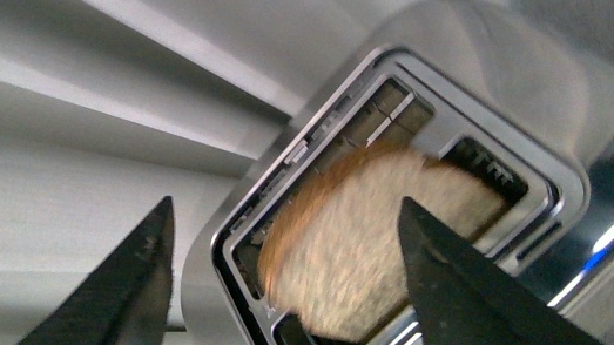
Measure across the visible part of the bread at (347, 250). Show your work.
Actual span ≈ 10.0 cm
Edges: (285, 310), (440, 162)
Apparent span = √((440 - 285)² + (310 - 162)²) = 214 px
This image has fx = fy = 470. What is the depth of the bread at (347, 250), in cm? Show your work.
Depth = focal length · actual span / apparent span = 470 · 10.0 / 214 = 22.0 cm
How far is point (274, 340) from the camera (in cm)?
23.6
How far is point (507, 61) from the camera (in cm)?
20.5
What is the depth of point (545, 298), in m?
0.168
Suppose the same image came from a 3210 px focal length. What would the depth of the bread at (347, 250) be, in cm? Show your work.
Depth = focal length · actual span / apparent span = 3210 · 10.0 / 214 = 150.0 cm
